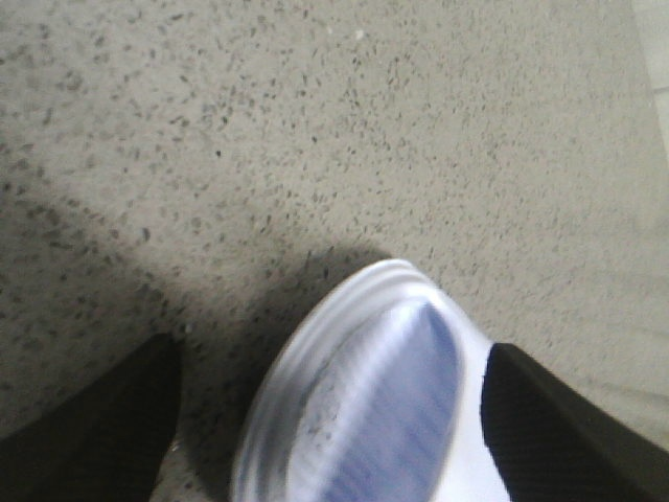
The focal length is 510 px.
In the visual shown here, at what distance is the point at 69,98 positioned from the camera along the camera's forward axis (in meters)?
0.109

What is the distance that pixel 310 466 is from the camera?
0.135 meters

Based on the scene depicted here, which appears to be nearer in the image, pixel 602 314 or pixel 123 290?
pixel 123 290

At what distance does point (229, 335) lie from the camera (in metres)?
0.139

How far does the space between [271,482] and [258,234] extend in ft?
0.205

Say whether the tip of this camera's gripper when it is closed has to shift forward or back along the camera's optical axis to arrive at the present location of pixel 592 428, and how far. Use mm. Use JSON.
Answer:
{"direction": "back", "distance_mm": 35}

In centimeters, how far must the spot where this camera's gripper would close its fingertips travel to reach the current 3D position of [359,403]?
3.6

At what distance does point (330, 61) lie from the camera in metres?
0.163

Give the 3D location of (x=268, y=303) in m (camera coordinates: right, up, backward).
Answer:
(-0.019, -0.021, -0.148)

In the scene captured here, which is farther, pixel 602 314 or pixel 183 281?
pixel 602 314

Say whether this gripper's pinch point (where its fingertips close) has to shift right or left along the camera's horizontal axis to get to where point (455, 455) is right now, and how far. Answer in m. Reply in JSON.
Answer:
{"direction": "right", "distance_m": 0.032}

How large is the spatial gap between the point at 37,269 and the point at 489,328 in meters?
0.194

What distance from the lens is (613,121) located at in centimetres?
35.5

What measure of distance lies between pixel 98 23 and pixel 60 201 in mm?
40

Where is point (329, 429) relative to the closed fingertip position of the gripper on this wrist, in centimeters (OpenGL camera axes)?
(-0.1, -2.1, -2.4)

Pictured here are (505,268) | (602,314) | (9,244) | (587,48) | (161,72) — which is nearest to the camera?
(9,244)

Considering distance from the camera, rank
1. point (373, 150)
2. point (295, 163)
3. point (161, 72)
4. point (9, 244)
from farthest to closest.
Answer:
point (373, 150) > point (295, 163) > point (161, 72) > point (9, 244)

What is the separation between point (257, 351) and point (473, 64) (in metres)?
0.154

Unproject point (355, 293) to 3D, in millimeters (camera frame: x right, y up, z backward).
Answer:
(6, -17, -140)

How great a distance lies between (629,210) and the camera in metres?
0.388

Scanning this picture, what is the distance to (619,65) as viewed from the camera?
360mm

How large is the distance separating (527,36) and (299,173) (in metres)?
0.169

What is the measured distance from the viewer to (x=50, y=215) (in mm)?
107

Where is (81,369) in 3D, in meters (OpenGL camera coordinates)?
(-0.055, -0.030, -0.112)

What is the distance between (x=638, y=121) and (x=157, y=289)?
1.303 feet

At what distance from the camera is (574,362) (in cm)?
31.9

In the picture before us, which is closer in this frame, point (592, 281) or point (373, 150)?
point (373, 150)
